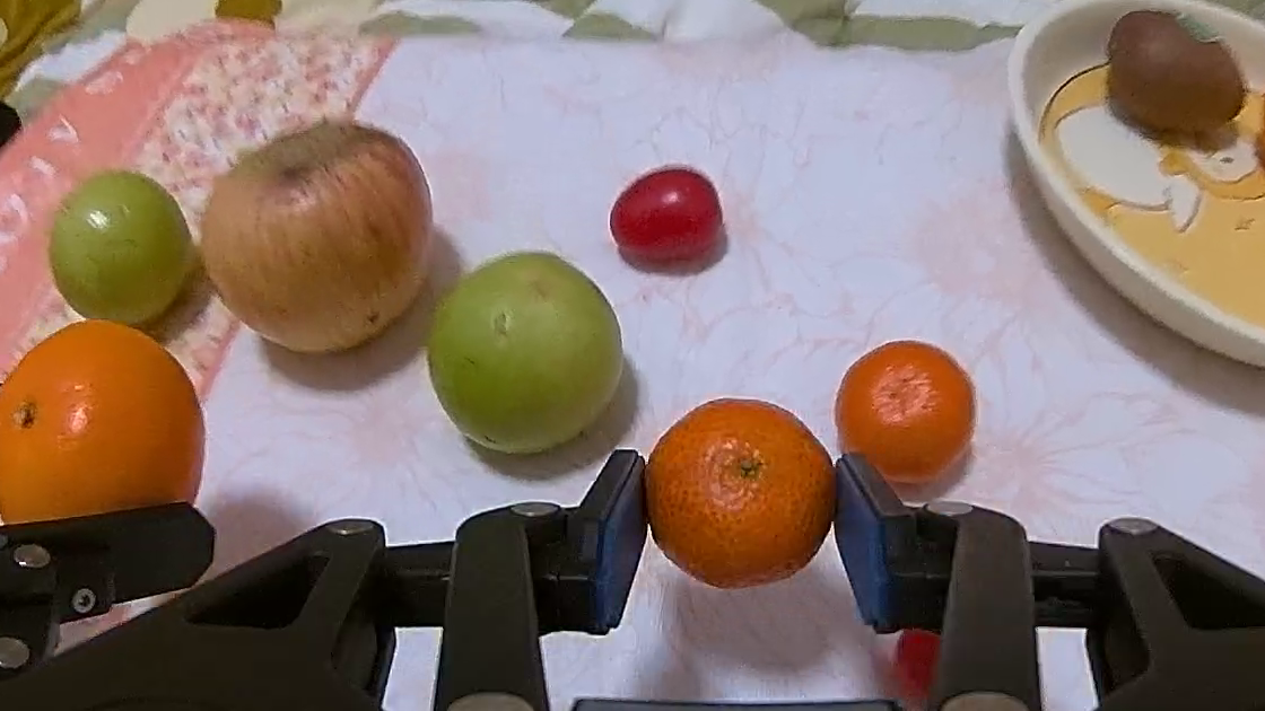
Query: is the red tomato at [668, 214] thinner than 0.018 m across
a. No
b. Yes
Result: a
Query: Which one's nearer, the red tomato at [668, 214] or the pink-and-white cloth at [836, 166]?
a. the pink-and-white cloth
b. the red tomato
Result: b
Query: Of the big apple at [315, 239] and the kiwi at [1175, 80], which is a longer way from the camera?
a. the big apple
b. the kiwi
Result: b
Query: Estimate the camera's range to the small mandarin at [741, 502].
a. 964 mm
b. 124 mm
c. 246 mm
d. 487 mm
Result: b
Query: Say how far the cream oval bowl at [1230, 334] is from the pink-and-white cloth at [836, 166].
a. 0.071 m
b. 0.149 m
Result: b
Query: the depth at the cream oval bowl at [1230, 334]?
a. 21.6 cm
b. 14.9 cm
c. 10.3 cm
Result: a
